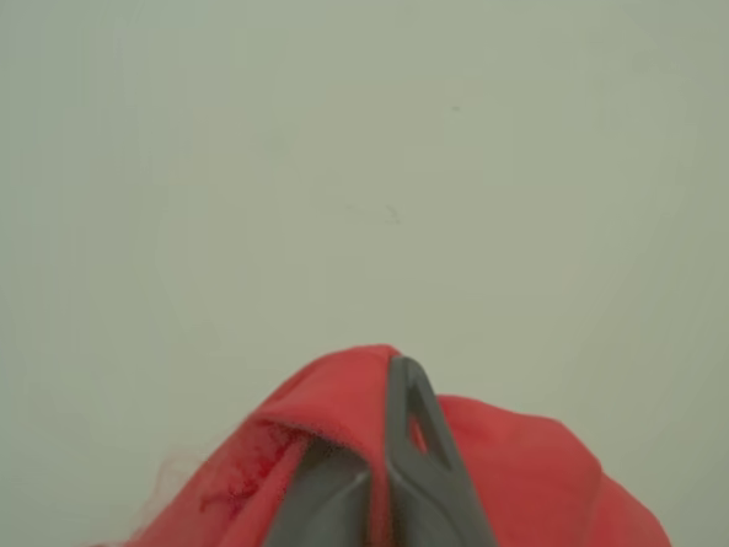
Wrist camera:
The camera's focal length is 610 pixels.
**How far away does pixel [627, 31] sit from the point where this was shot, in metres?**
0.535 m

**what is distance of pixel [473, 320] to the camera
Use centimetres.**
52.8 cm

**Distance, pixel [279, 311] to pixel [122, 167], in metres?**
0.151 m

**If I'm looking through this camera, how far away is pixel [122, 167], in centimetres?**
44.9 cm

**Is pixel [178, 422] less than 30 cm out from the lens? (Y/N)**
N

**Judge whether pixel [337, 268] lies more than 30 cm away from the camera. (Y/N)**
Y

